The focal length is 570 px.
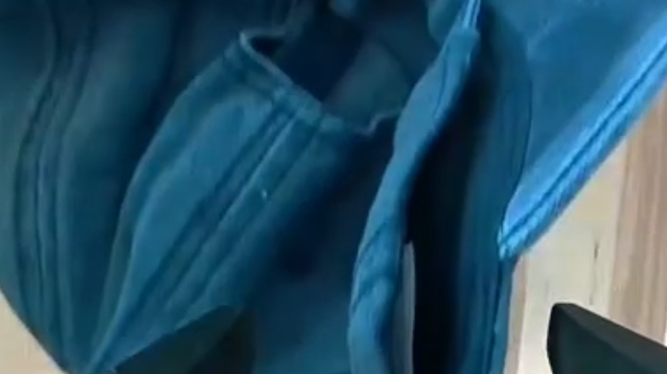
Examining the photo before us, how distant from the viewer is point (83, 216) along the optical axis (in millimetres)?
155

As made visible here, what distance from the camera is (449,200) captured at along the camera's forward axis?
121 mm

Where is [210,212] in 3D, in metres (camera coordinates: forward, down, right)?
(0.145, 0.007, -0.031)

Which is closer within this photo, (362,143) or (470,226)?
(470,226)

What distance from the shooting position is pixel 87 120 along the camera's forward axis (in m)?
0.155

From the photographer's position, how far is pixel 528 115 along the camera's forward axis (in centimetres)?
12.0

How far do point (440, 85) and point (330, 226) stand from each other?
47mm

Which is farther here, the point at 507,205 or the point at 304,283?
the point at 304,283

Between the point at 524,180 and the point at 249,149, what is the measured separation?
0.069 metres

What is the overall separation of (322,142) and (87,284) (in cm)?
7.4

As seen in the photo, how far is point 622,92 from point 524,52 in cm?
2.6

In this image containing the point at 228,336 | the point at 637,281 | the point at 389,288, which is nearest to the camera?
the point at 228,336

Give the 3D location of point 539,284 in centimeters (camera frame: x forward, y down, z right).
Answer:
(17.1, 3.0, 6.3)

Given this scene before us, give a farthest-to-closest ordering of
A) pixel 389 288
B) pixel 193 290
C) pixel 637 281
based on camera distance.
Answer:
pixel 637 281
pixel 193 290
pixel 389 288

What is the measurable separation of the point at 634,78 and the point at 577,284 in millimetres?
81

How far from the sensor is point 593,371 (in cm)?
8.6

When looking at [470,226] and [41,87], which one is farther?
[41,87]

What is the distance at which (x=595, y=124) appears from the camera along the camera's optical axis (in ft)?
0.355

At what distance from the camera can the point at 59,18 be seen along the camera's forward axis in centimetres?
15.6

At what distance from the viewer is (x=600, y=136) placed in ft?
0.356

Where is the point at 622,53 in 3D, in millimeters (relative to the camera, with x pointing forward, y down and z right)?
(115, -27, 59)

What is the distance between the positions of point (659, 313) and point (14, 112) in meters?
0.196

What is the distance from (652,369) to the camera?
7.3 cm
